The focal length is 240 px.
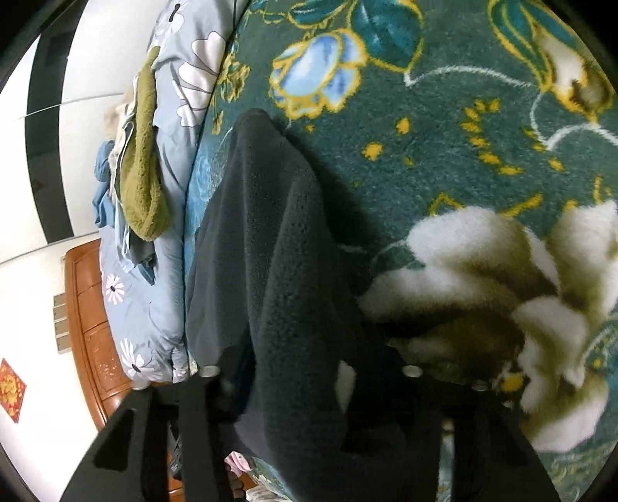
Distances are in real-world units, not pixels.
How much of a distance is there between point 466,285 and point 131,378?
1120mm

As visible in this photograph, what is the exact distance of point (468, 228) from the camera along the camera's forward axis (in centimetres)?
7.6

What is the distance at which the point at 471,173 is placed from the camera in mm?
69

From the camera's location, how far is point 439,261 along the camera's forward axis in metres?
0.089

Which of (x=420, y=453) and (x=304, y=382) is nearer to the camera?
(x=420, y=453)

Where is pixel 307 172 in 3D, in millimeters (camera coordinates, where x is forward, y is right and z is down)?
(110, -1, -45)

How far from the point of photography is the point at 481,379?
0.080m

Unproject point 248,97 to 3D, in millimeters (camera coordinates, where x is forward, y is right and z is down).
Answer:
(157, -50, -138)

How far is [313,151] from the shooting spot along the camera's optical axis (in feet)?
0.409

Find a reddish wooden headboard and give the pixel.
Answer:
(90, 328)

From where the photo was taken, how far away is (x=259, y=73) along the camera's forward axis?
13.9 cm

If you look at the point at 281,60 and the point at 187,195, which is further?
the point at 187,195

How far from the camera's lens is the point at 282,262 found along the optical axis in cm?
8.5

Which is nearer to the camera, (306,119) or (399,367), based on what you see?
(399,367)

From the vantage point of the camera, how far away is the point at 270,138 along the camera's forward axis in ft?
0.402

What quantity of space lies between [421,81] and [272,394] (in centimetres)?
13.0

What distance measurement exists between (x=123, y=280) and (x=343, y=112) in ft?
3.288

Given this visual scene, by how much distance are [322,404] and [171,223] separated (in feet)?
1.114
